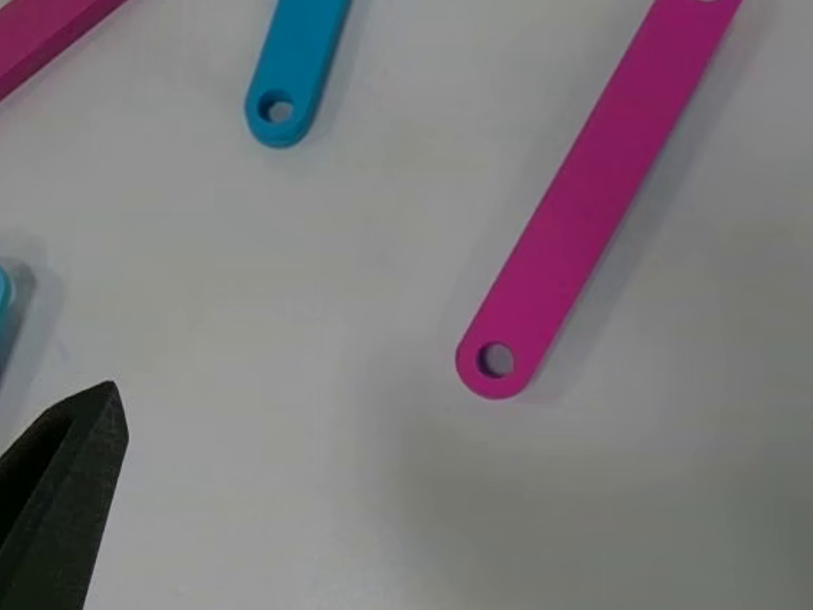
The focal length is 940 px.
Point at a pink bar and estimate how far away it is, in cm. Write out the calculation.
Position in the image: (655, 79)
Edges: (567, 155), (635, 194)
Span in pixels = √((635 − 567)² + (194 − 155)²) = 78 px
Actual span ≈ 2.0 cm
Depth = focal length × actual span / span in pixels = 940 × 2.0 / 78 = 24.1 cm
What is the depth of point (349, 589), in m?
0.237
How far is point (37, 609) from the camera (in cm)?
9.4
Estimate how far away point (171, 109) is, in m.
0.263
